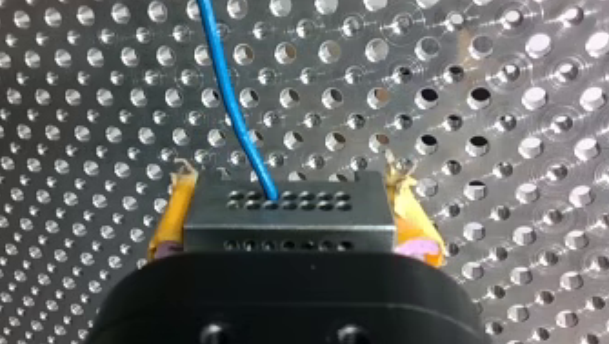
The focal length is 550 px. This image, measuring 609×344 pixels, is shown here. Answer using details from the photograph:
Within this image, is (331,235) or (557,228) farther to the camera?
(557,228)

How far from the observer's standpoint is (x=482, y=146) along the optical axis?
22.7cm

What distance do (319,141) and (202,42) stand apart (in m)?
0.07

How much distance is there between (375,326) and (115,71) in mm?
233

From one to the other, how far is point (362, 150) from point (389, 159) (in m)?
0.01

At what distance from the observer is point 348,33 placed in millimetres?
226

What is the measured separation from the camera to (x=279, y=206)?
11.3 centimetres

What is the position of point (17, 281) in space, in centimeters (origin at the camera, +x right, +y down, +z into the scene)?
(-19.0, 7.2, 36.0)

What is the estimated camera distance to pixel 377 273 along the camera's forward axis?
3.36 inches

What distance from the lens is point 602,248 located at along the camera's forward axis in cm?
22.7

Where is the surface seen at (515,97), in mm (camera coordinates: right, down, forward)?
(81, -29, 214)

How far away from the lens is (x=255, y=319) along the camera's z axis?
0.08m

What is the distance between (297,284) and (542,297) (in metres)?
0.20

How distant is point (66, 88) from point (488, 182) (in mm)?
214

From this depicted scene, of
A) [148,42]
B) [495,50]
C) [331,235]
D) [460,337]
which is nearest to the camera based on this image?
[460,337]

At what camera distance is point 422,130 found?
0.23 meters

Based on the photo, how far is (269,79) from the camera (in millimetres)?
248

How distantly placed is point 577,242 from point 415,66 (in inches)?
3.89

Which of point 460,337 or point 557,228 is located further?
point 557,228

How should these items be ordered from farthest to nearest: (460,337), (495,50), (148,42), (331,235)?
(148,42), (495,50), (331,235), (460,337)

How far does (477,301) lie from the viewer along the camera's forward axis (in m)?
0.25

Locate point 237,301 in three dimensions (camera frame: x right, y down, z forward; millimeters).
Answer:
(-10, 19, 80)

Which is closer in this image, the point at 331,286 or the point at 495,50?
the point at 331,286
